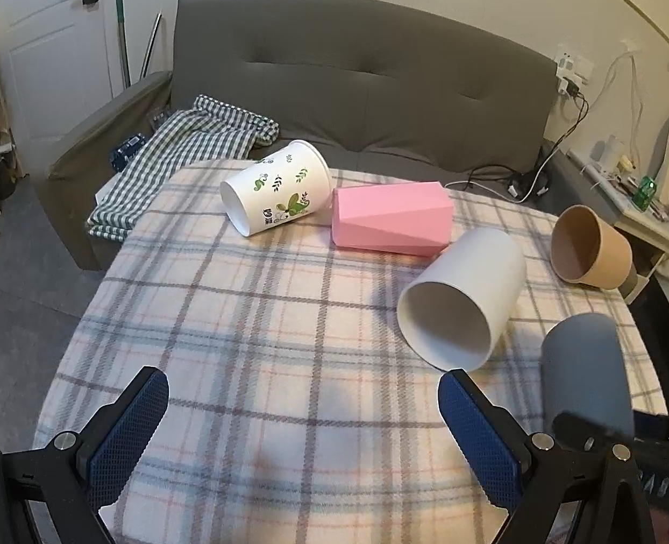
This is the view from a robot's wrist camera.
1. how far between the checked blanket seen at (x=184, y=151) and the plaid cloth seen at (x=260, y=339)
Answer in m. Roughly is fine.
Straight line: 0.63 meters.
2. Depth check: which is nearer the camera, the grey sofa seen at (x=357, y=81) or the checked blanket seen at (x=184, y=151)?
Should be the checked blanket.
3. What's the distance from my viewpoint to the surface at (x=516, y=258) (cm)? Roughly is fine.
22 centimeters, roughly.
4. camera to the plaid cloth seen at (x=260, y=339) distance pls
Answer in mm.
215 millimeters.
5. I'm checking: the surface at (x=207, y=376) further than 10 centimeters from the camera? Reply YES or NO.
YES
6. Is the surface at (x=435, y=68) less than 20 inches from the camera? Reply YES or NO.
NO
